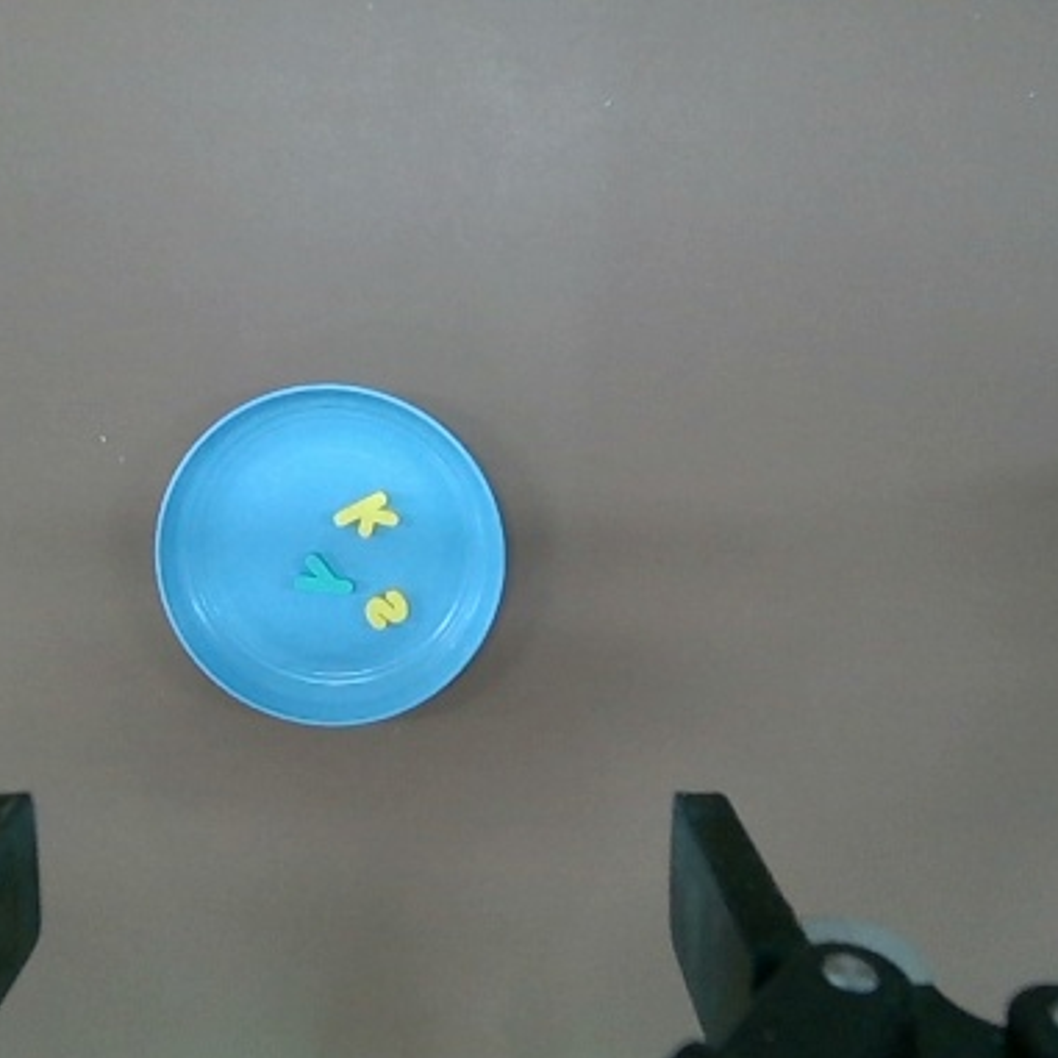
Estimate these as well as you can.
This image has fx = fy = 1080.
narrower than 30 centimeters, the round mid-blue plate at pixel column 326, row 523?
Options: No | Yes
Yes
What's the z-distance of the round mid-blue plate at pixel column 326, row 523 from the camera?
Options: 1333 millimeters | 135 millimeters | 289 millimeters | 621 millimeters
621 millimeters
